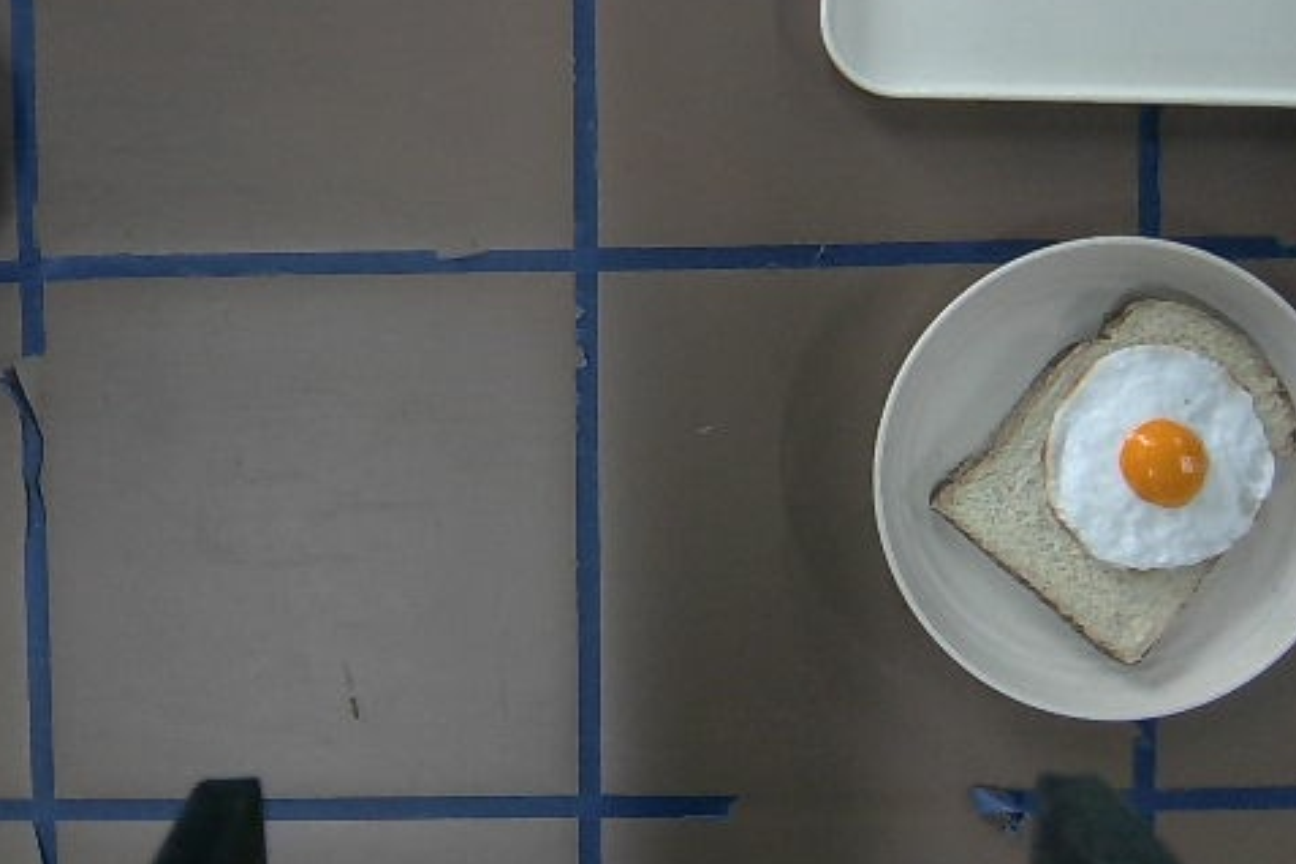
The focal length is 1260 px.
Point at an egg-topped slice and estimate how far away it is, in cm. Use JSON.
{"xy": [1158, 449], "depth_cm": 50.7}
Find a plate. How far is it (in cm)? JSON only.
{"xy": [1050, 300], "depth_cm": 52.7}
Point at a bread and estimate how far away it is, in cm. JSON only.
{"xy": [1120, 609], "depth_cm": 51.9}
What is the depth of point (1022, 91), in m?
0.53
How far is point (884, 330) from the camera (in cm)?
54.0
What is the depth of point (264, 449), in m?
0.55
